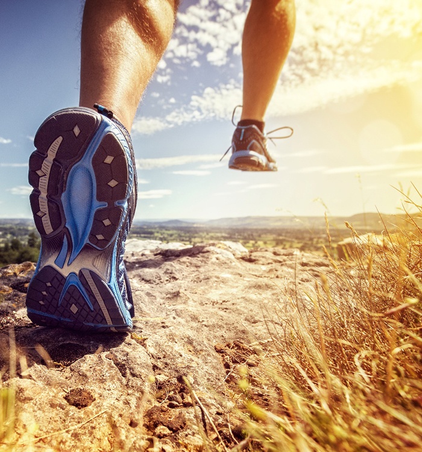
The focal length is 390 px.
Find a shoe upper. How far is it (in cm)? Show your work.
Pixel: (250, 141)
Endpoints: (234, 132), (275, 161)
Apparent size = √((275 - 234)² + (161 - 132)²) = 50 px
Physical size ≈ 11.5 cm
Distance from the camera = focal length × physical size / apparent size = 390 × 11.5 / 50 = 89.7 cm
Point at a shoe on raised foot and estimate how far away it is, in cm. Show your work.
Pixel: (82, 222)
Endpoints: (82, 108), (82, 330)
Apparent size = 330 - 108 = 222 px
Physical size ≈ 25.8 cm
Distance from the camera = focal length × physical size / apparent size = 390 × 25.8 / 222 = 45.3 cm
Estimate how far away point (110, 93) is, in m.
0.472
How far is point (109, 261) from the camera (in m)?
0.463
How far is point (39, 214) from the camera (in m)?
0.455
